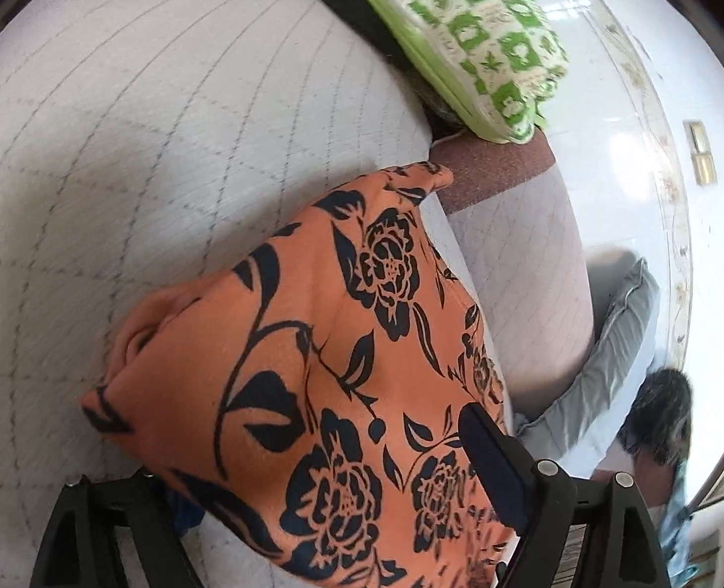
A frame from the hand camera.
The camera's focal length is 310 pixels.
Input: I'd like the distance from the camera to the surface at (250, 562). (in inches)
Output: 3.1 in.
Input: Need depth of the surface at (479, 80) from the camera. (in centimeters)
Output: 26.1 cm.
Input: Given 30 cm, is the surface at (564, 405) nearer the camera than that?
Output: No.
